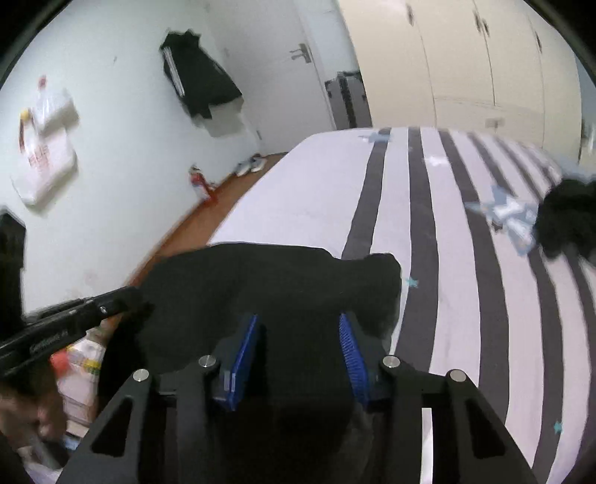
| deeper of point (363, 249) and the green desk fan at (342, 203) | Green desk fan not found |
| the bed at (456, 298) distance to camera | 22 cm |
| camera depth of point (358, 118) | 129 cm |
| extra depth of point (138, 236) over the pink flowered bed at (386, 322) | Not in frame |
